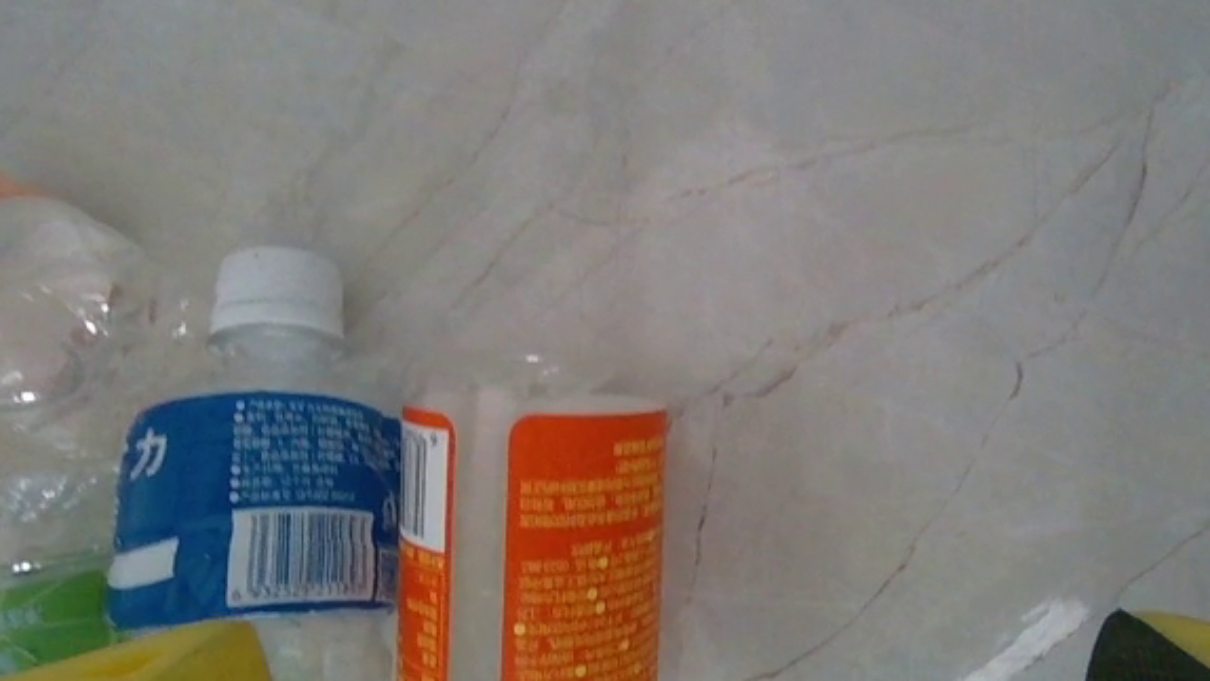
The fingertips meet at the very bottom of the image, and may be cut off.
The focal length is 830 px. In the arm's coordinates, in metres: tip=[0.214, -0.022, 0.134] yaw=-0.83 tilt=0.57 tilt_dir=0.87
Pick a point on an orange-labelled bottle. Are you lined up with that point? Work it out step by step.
Orange-labelled bottle: at (553, 599)
Going straight down, the gripper lands at: (716, 536)
Error right in the picture ≈ -0.029 m
Error up in the picture ≈ -0.006 m
Picture right, in the arm's axes = (cos(yaw), sin(yaw)) = (cos(-0.83), sin(-0.83)) = (0.675, -0.738)
Picture up, in the arm's axes = (-sin(yaw), cos(yaw)) = (0.738, 0.675)
Move = error right · picture right + error up · picture up = -0.029 · (0.675, -0.738) + (-0.006) · (0.738, 0.675) = (-0.024, 0.017) m
Target = tip + move = (0.214, -0.022) + (-0.024, 0.017) = (0.190, -0.005) m
Distance to move = √((-0.024)² + 0.017²) = 0.029 m
Lined up (within 0.02 m)? 0.029 ≥ 0.02, so no
